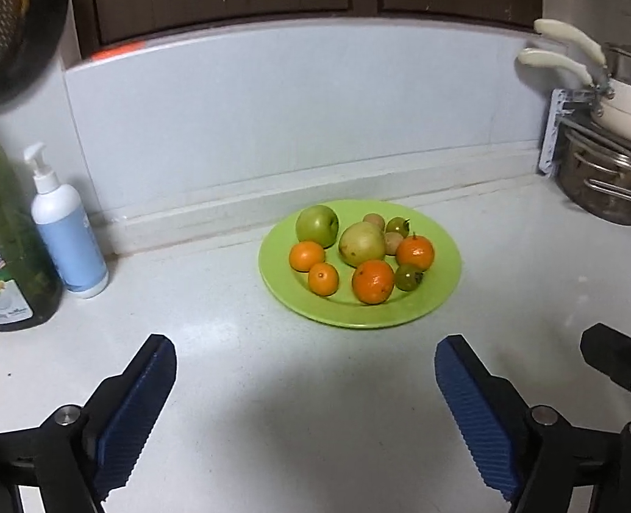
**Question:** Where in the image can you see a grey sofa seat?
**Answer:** No grey sofa seat visible.

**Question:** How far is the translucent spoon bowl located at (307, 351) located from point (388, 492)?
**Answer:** Not found.

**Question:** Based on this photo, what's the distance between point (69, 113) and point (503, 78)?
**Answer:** Approx. 24.3 inches.

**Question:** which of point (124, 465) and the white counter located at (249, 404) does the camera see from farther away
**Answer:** The white counter located at (249, 404).

